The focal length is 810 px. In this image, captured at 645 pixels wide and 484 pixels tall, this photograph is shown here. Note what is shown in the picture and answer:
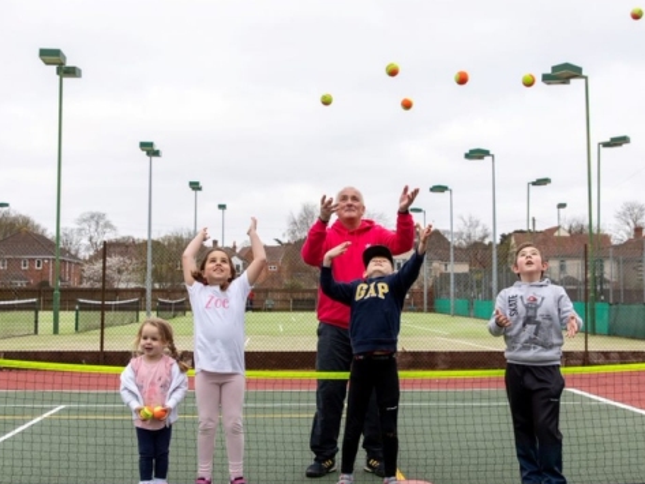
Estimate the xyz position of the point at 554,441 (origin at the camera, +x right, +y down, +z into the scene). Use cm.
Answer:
(150, 129, 522)

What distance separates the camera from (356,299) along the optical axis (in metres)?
5.48

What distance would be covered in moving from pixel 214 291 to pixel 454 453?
287cm

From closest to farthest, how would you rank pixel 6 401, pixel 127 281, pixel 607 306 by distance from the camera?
pixel 6 401 → pixel 607 306 → pixel 127 281

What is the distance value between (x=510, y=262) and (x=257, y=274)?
31516 mm

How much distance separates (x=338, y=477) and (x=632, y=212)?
64778 mm

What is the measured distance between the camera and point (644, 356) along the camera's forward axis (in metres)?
15.9

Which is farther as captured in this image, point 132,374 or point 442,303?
point 442,303

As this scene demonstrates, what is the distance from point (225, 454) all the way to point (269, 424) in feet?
6.46

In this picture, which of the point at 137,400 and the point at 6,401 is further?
the point at 6,401

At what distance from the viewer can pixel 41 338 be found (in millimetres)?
20604

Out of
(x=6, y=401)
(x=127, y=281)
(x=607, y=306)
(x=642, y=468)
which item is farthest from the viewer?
(x=127, y=281)

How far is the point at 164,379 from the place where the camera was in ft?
18.0

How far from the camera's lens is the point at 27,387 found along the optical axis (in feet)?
40.0

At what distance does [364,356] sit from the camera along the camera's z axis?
531cm

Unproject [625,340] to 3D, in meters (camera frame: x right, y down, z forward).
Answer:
(8.20, 2.66, 21.75)

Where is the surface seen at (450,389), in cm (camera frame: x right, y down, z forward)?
(191, 220, 1205)

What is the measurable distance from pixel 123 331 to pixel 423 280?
2242 centimetres

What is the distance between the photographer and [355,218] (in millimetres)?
6100

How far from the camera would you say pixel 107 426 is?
861 cm

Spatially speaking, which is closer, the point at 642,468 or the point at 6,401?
the point at 642,468

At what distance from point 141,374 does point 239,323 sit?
739 millimetres

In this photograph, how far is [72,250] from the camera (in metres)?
70.4
